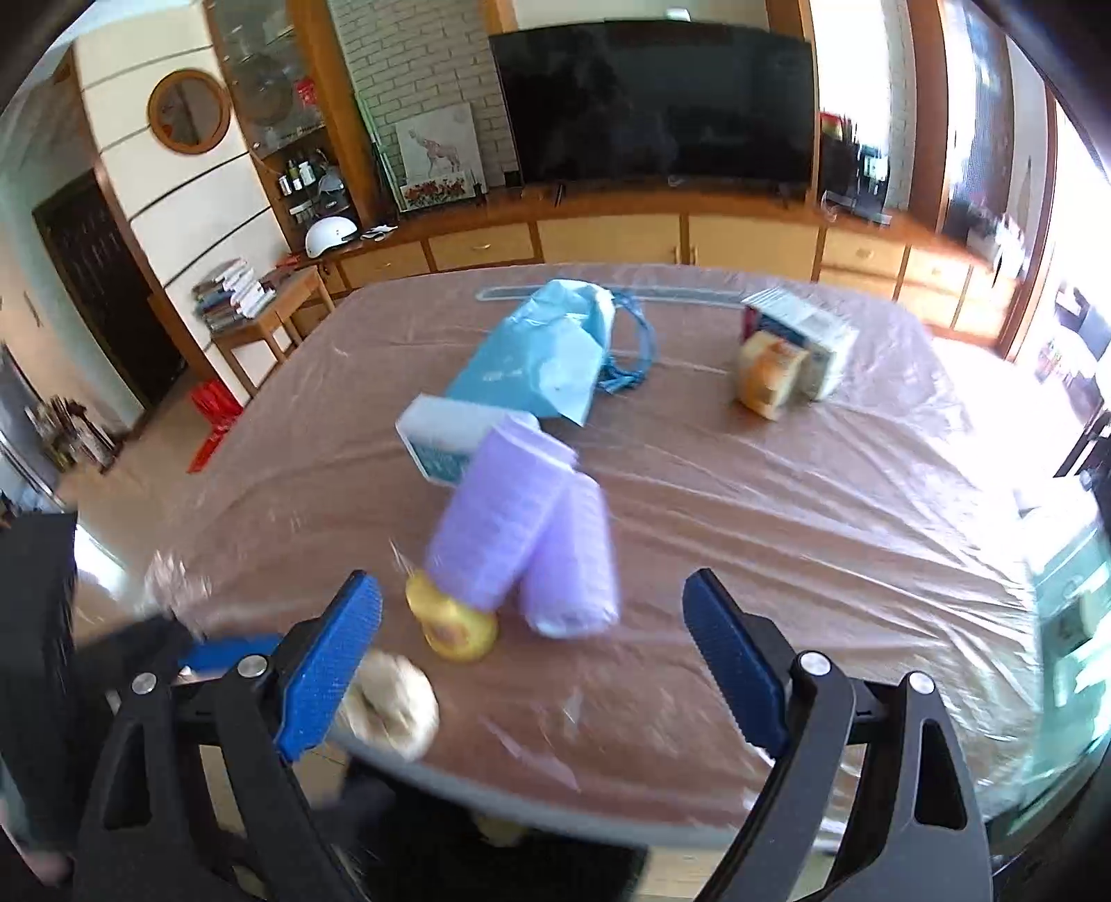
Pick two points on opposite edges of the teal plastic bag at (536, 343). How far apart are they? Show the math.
Actual span ~ 7.9 cm
Edges: (490, 333), (607, 360)
Span in pixels = sqrt((607 - 490)**2 + (360 - 333)**2) = 120 px
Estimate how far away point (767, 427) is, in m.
0.245
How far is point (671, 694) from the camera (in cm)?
16.4
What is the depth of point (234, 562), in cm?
25.0
